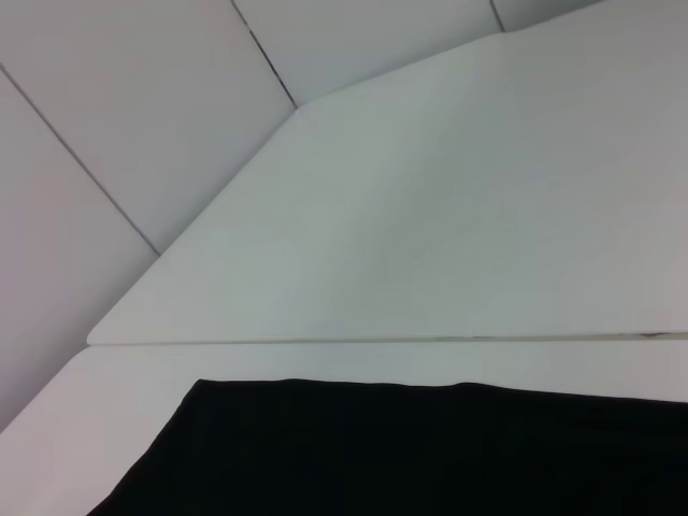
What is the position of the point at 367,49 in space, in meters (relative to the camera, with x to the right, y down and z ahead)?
(0.027, -0.337, 1.047)

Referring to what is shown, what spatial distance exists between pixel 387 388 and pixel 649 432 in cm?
18.2

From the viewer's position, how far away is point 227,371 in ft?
1.98

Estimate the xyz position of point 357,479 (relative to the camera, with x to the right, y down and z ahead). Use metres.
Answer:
(0.004, 0.138, 0.411)

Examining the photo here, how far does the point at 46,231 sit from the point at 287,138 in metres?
0.41

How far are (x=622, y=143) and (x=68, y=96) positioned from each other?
72.0 centimetres

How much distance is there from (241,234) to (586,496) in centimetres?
61.7

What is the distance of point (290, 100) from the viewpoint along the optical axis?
119.3 centimetres

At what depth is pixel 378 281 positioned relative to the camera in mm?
584

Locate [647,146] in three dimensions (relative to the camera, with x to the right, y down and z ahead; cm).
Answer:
(23.8, -9.1, 52.7)

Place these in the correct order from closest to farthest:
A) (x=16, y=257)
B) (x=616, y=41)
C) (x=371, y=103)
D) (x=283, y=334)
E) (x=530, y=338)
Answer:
(x=530, y=338)
(x=283, y=334)
(x=616, y=41)
(x=16, y=257)
(x=371, y=103)

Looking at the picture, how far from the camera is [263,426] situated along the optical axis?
0.51 m

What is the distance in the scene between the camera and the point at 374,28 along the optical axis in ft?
3.32

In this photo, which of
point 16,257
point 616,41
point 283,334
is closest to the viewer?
point 283,334

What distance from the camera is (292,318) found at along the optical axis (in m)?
0.61

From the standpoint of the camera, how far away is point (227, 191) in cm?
104.1

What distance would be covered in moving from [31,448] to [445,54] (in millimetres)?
753

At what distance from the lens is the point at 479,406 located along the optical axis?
40.4cm

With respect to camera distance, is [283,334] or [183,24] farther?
[183,24]

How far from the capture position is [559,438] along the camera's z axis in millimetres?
356

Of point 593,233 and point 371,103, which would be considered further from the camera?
point 371,103

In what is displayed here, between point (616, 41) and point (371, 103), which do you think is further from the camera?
point (371, 103)

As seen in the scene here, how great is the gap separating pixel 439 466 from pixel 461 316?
12.9 cm
